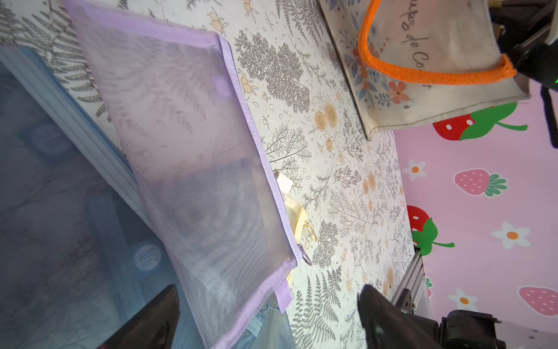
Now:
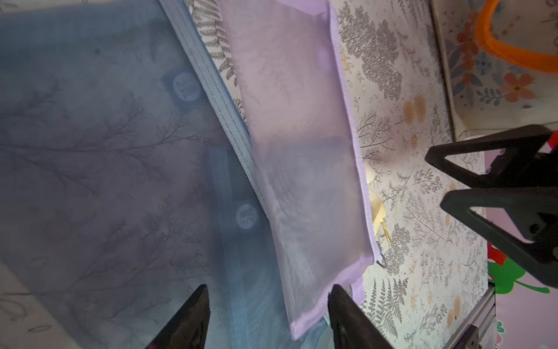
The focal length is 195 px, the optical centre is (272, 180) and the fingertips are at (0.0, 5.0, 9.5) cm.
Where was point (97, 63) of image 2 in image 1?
out of view
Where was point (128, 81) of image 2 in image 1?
out of view
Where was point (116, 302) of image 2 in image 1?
out of view
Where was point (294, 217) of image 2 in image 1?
[205, 245]
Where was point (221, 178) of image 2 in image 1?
[110, 226]
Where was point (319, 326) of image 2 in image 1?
[247, 341]
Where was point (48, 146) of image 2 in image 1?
out of view
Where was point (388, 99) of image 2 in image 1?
[298, 112]
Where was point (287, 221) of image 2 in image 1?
[197, 250]
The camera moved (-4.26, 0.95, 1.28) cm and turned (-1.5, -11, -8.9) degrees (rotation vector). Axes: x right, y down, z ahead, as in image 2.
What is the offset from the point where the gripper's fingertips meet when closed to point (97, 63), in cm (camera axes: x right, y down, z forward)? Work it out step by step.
In image 1: out of view, so can't triangulate
Depth by eye ≈ 9.4 cm
Right of the camera ≈ -8.4 cm
Down from the camera ≈ -5.3 cm
From the fingertips = (right, down, depth) − fingertips = (-8.4, -5.3, 9.4) − (0.0, 5.0, 9.5) = (-8.4, -10.3, -0.1) cm
Between the fingers? no
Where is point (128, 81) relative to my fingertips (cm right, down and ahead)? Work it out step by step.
In image 1: out of view, so can't triangulate
Depth by eye ≈ 10.0 cm
Right of the camera ≈ -7.4 cm
Down from the camera ≈ -4.8 cm
From the fingertips = (right, down, depth) − fingertips = (-7.4, -4.8, 10.0) − (0.0, 5.0, 9.5) = (-7.4, -9.8, 0.5) cm
Between the fingers? no
